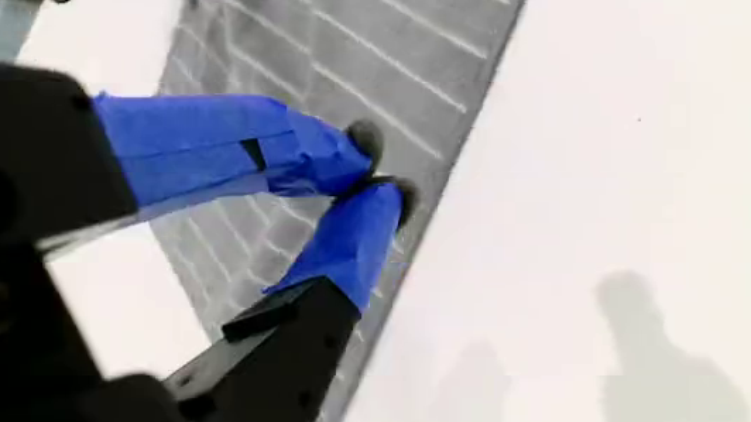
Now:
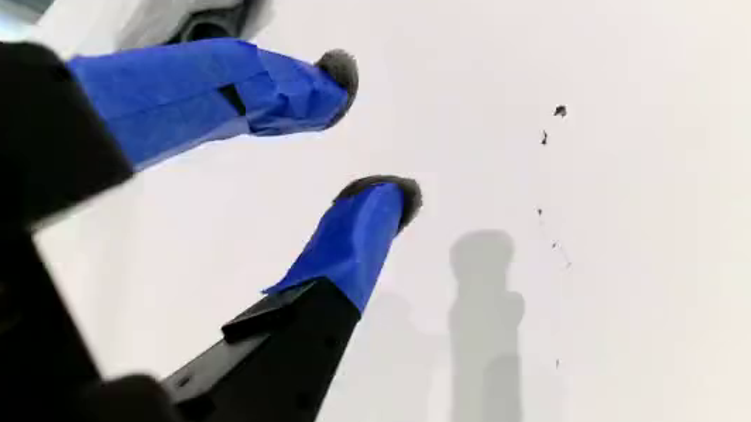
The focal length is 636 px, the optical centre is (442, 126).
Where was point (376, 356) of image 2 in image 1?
[671, 259]
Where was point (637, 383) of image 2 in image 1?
out of view
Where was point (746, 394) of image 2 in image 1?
out of view
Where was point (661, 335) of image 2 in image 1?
out of view
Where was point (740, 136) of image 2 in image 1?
out of view
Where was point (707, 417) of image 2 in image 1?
out of view
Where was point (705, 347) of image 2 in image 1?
out of view
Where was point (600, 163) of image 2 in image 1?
out of view
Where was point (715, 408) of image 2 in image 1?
out of view
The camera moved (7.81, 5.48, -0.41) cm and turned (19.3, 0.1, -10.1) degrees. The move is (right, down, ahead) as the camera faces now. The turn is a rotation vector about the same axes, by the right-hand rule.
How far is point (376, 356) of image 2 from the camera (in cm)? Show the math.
Same point in image 1: (671, 259)
Lens distortion: small
Corrected for the turn = (671, 259) rotated by (-19.3, -0.1, 10.1) degrees = (653, 556)
Shift in x = 653 − 376 = 277 px
Pixels from centre = 653 − 442 = 211 px
Depth = (focal length × move right − pixels from centre × move ahead) ÷ shift = (636 × 7.81 − 211 × (-0.41)) ÷ 277 = (4967.16 − (-86.51)) ÷ 277 = 5053.67 ÷ 277 = 18.2 cm
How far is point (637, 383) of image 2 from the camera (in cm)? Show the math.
Same point in image 1: out of view, so can't triangulate
Depth ≈ 13.3 cm
